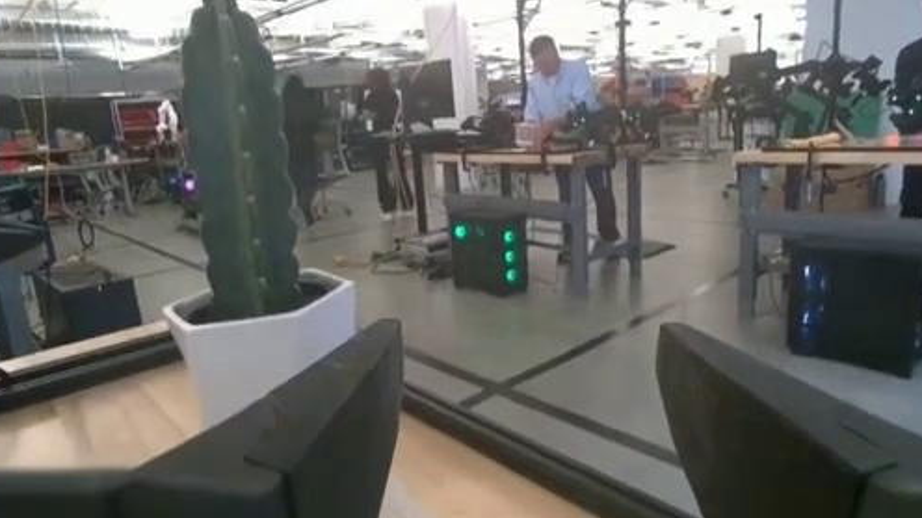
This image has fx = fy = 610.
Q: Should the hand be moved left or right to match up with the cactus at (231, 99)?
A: left
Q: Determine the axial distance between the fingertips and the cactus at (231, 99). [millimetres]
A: 326mm
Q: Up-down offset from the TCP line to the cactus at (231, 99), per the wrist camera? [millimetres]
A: 11mm up
